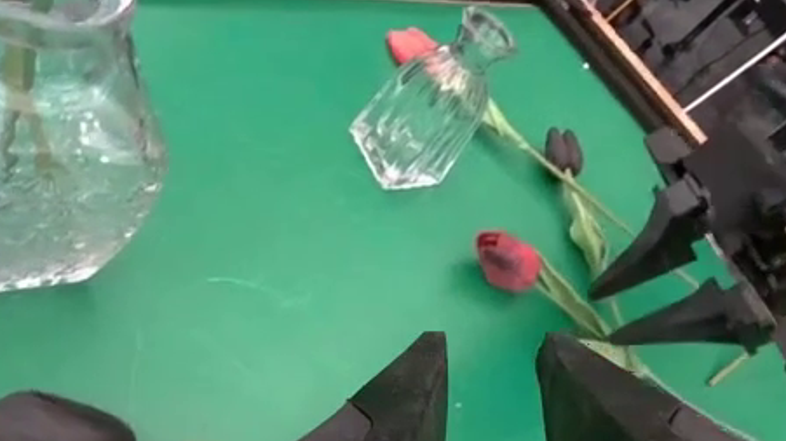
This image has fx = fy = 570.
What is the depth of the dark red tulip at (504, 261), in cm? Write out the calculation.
Real size ≈ 4.2 cm
Endpoints: (475, 247), (536, 277)
Apparent size = √((536 − 475)² + (277 − 247)²) = 68 px
Depth = focal length × real size ÷ apparent size = 570 × 4.2 ÷ 68 = 35.2 cm
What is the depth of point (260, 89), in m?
0.348
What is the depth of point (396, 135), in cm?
35.4
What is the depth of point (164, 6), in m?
0.341
